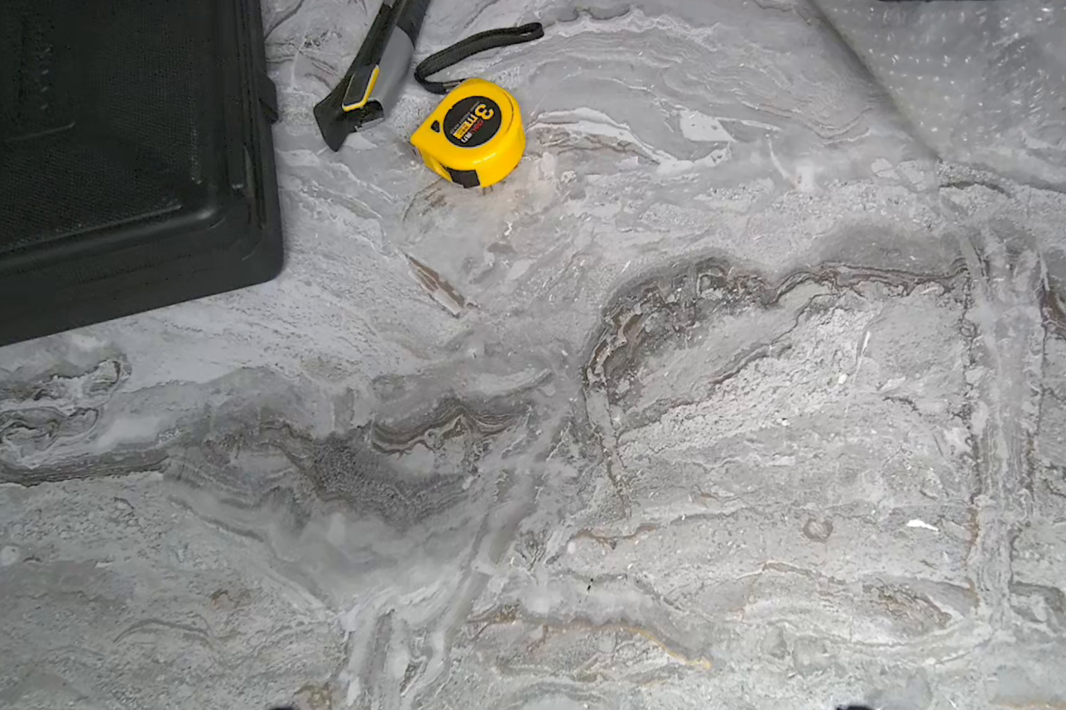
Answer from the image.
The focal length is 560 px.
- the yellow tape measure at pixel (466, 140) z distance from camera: 32cm
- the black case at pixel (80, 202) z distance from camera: 28cm
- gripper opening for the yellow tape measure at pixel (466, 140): 6cm
